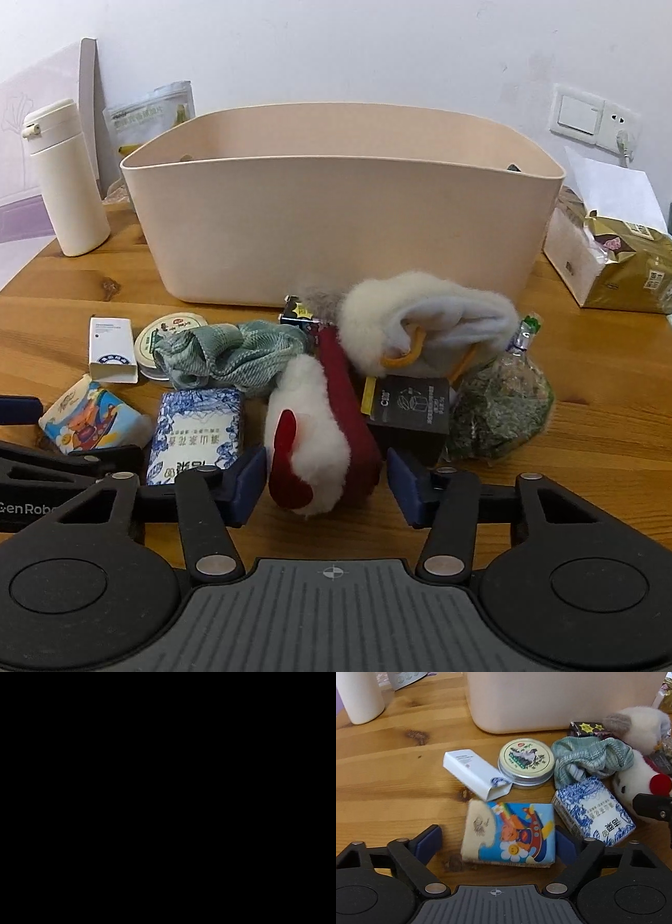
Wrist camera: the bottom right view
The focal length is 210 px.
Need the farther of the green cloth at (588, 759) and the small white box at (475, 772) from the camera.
the small white box
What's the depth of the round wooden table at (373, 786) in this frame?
18.9 cm
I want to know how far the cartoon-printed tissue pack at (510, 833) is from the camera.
13.7 cm
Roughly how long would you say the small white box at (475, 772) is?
6.4 cm
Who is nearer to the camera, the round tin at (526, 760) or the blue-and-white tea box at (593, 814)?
the blue-and-white tea box
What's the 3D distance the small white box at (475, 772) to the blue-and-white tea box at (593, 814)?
10.0 cm
